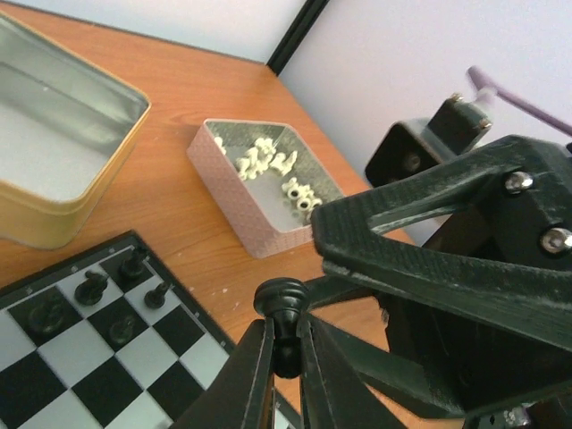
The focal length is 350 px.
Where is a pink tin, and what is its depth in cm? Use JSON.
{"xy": [234, 195], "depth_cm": 38.5}
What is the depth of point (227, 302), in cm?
33.1
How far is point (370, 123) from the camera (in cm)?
73.8
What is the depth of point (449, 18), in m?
0.62
